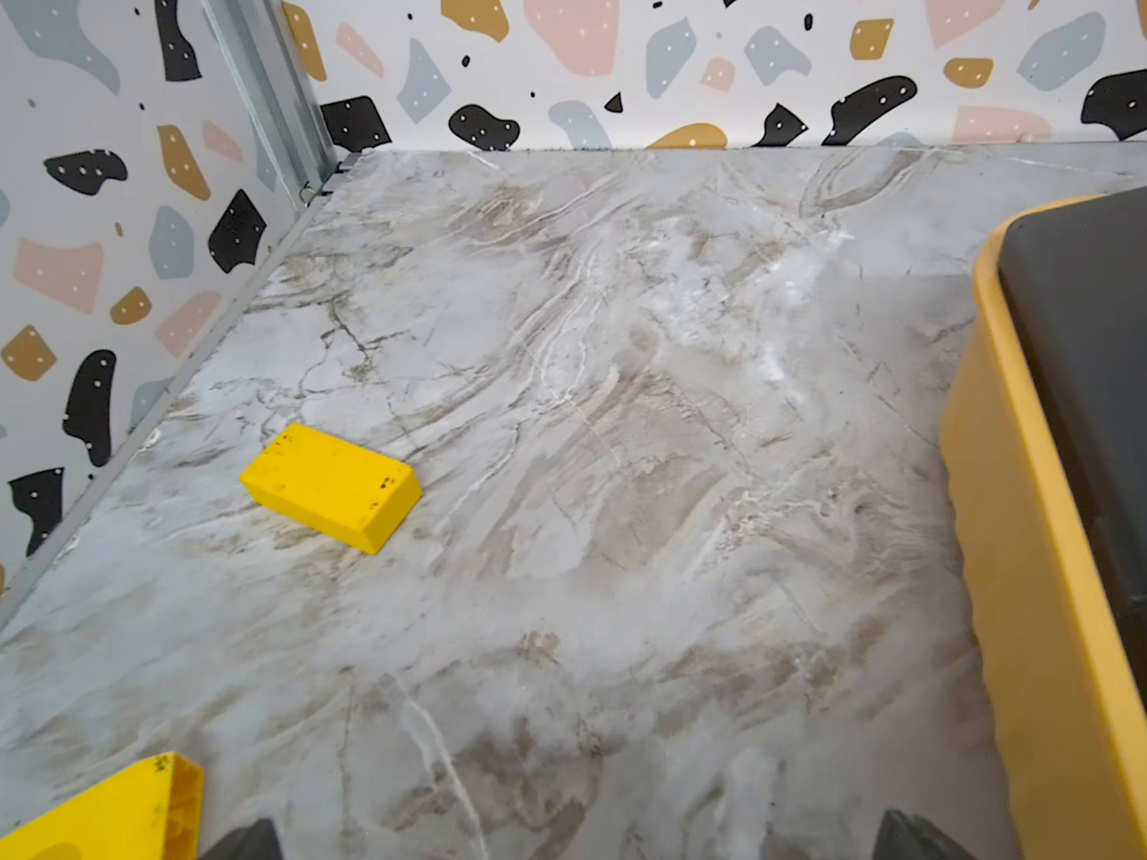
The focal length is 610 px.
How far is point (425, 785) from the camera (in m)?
0.170
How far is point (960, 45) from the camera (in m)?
0.355
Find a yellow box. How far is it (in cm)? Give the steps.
Location: (348, 491)
Edges: (312, 527), (349, 444)
Size in pixels = √((349 − 312)² + (527 − 444)²) = 91 px
Physical size ≈ 3.2 cm
Distance = focal length × physical size ÷ size in pixels = 610 × 3.2 ÷ 91 = 21.5 cm
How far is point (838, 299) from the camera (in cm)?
28.2
